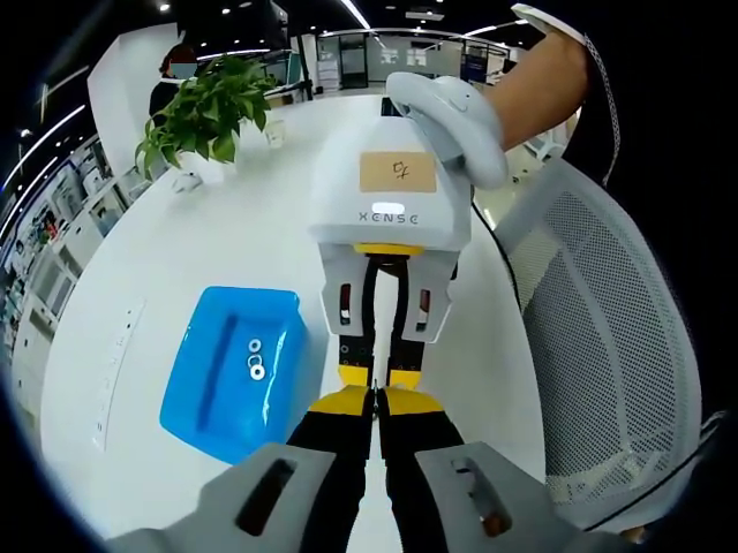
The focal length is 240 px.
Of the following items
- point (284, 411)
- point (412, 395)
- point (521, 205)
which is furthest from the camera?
point (521, 205)

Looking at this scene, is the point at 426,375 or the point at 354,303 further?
the point at 426,375

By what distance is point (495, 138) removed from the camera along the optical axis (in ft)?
0.231

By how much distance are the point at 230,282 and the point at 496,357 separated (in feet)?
1.140

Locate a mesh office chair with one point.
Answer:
(600, 334)

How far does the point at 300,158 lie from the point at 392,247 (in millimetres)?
590

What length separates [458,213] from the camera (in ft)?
0.261

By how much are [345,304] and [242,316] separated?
0.173 m

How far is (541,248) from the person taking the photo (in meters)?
0.283

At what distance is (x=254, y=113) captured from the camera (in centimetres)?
41.7

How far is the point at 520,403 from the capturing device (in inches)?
7.37

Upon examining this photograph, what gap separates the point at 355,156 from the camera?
0.251ft

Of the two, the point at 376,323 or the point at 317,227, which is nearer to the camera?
the point at 317,227

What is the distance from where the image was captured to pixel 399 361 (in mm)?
153

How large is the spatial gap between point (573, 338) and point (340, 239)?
282 mm

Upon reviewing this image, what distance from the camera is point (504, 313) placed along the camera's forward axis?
0.255 m

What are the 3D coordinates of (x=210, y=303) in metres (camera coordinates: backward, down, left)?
(-0.228, 0.029, 0.183)

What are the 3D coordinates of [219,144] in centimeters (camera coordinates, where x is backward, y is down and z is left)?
(-40.7, -30.1, 34.7)

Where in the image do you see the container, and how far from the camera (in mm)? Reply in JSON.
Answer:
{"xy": [213, 386], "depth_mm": 204}
